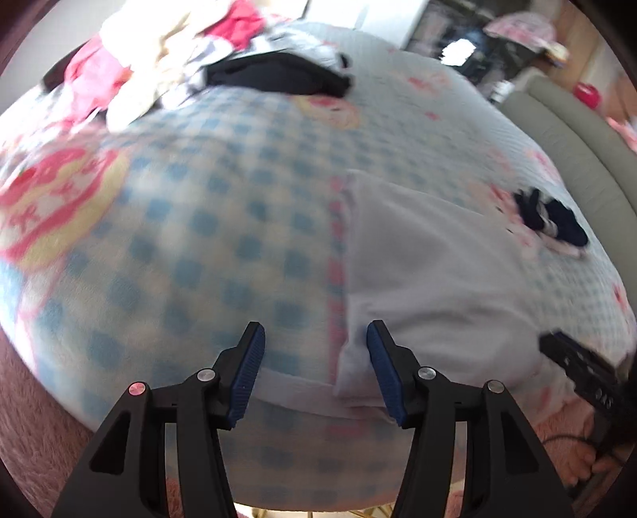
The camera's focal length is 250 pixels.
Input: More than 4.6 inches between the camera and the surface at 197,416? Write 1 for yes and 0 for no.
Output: 0
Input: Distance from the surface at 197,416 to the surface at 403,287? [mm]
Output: 118 millimeters
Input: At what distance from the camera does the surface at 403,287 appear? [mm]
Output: 132 millimeters
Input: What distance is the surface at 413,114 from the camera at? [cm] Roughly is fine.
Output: 38 centimeters
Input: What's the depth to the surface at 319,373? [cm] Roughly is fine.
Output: 11 centimeters
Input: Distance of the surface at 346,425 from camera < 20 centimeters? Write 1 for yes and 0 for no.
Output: 1
